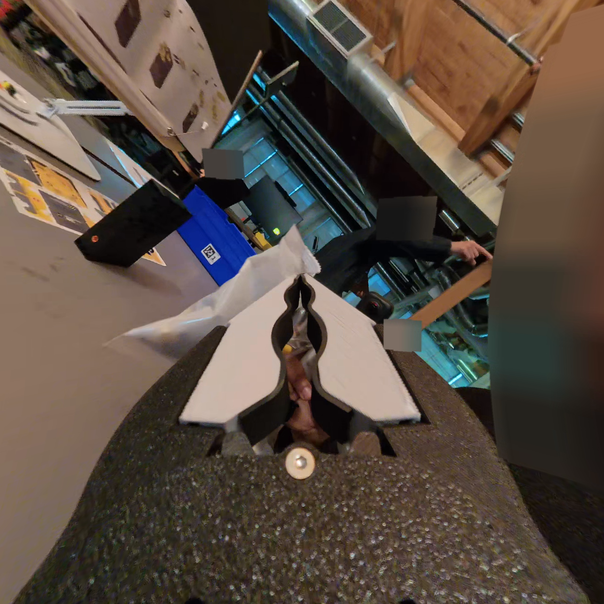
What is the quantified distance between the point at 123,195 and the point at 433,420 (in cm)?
57.4

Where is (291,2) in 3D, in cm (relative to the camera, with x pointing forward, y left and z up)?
(281.4, 11.4, 332.8)

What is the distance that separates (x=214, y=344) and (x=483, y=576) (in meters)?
0.080

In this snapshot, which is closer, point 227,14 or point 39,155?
point 39,155

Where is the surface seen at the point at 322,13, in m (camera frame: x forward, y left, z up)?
(2.618, -0.216, 2.979)

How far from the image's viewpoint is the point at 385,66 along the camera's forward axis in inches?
114.04

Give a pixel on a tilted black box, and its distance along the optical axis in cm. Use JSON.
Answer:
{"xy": [134, 225], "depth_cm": 26.2}

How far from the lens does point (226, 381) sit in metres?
0.074

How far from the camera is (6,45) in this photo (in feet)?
7.848

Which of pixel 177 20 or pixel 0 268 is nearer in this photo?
pixel 0 268

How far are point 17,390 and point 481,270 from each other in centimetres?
346.5

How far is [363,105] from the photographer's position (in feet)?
9.382

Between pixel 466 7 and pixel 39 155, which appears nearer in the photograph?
pixel 39 155

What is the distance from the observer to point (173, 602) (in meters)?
0.036

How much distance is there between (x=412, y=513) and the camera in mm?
45

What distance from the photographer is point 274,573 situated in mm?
39

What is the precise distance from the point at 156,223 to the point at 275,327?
0.258m

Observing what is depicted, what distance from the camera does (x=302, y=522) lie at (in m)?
0.044
